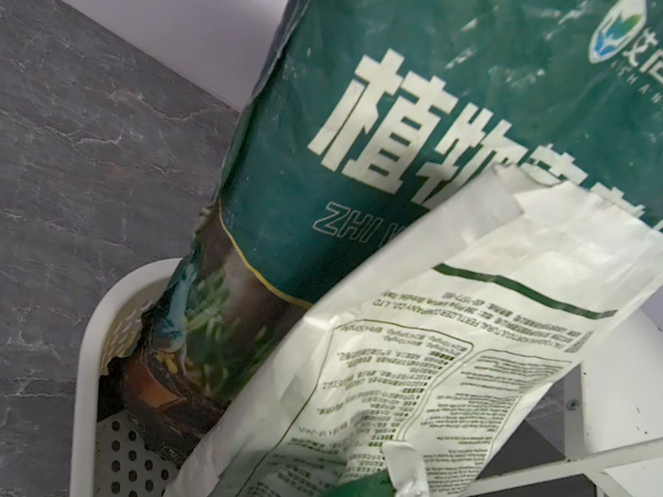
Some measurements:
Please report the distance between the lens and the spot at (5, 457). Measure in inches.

9.5 in.

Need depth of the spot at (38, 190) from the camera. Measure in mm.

Around 340 mm.

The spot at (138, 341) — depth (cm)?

Maybe 22.2 cm.

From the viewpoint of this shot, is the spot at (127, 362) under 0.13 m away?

No

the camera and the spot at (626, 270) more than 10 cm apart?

Yes

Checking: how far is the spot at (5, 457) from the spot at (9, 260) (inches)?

Roughly 4.9 in in a straight line.

